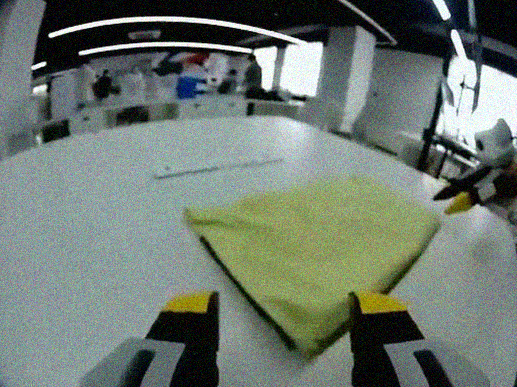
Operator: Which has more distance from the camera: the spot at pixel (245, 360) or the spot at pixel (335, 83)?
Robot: The spot at pixel (335, 83) is the farther one.
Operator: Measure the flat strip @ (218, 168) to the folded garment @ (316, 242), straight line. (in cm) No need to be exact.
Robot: Somewhere around 25 cm.
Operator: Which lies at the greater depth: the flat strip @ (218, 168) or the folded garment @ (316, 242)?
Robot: Farther: the flat strip
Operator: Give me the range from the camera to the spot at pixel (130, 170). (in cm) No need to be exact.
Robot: The depth is 38 cm.
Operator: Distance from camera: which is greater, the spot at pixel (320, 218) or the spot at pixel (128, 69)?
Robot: The spot at pixel (128, 69) lies farther out.
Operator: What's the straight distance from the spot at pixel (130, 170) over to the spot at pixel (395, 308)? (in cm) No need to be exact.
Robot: I get 45 cm.
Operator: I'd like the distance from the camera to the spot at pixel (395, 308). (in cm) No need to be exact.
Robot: 8 cm or so.
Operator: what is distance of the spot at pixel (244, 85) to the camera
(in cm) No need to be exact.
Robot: 466 cm from the camera.
